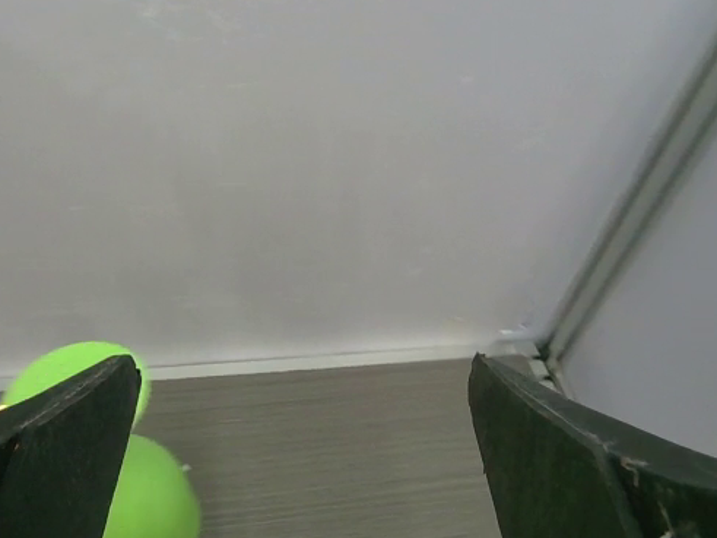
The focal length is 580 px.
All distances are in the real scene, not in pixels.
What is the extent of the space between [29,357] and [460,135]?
49.2 centimetres

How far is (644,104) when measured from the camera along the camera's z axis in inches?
19.82

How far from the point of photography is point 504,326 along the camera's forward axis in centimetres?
69.7

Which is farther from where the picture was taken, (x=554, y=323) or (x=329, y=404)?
(x=554, y=323)

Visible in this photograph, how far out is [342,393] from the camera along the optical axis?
2.036 feet

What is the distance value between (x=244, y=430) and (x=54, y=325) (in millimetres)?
223

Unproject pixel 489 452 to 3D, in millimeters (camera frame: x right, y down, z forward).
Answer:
(31, 43, 135)

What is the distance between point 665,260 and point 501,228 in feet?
0.496

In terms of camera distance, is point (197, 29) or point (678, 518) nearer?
point (678, 518)

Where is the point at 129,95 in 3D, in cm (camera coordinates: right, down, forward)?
(-16.8, -12.7, 41.2)

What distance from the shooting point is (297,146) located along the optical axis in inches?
18.47

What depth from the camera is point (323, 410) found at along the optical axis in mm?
604

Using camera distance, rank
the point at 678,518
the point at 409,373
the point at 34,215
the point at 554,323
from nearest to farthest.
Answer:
the point at 678,518 < the point at 34,215 < the point at 409,373 < the point at 554,323

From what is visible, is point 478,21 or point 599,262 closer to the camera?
point 478,21

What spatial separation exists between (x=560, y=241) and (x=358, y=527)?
347 mm

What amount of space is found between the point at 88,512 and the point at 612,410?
63.4 centimetres

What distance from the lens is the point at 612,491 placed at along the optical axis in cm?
8.2

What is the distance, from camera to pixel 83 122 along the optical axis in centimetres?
41.8

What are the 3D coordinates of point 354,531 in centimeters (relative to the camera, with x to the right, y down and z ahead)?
(-0.4, 24.1, 51.6)

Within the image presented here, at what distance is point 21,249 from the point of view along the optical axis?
48.7 centimetres

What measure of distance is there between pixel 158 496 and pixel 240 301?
10.27 inches

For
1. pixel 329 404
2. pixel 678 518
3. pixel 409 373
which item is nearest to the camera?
pixel 678 518

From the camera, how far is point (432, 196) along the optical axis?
533 millimetres
